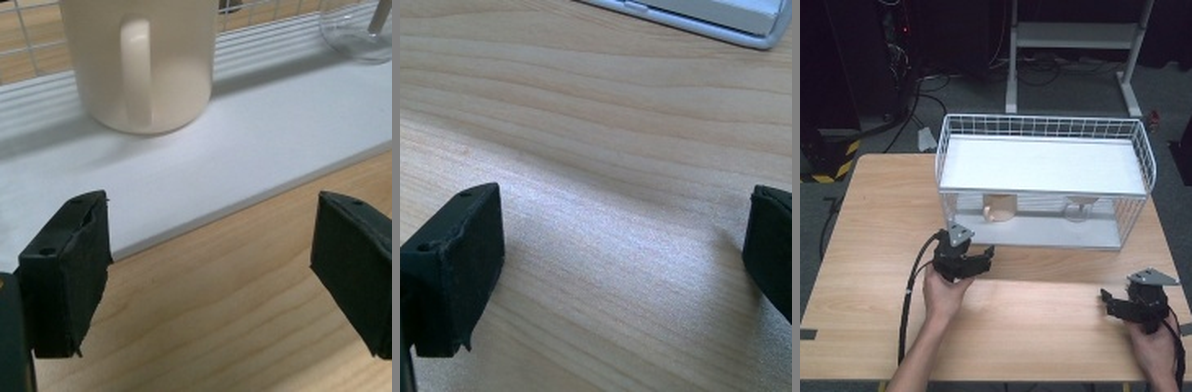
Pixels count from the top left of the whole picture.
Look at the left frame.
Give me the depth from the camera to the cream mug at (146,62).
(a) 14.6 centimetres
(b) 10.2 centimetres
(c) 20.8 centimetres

a

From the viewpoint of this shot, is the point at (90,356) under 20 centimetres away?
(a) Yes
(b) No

a

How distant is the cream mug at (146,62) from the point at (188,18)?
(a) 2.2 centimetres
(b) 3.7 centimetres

b

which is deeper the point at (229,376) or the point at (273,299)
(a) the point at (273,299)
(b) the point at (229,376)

a

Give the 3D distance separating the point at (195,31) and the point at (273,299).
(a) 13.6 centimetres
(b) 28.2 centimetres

a

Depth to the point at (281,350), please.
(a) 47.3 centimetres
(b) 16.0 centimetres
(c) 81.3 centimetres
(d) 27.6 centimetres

b

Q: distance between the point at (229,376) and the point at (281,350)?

2.7 centimetres

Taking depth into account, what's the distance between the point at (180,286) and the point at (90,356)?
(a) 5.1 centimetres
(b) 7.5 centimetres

a

